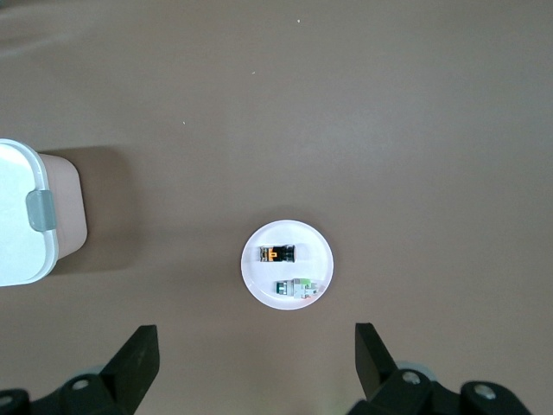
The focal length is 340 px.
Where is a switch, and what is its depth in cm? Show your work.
Pixel: (278, 254)
Endpoints: (260, 253), (294, 253)
Span in the image = 294 - 260 = 34 px
Real span ≈ 6.6 cm
Distance = focal length × real span / span in the image = 340 × 6.6 / 34 = 66.0 cm
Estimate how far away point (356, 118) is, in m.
0.65
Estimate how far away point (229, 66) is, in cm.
64.6
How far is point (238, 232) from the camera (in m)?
0.68
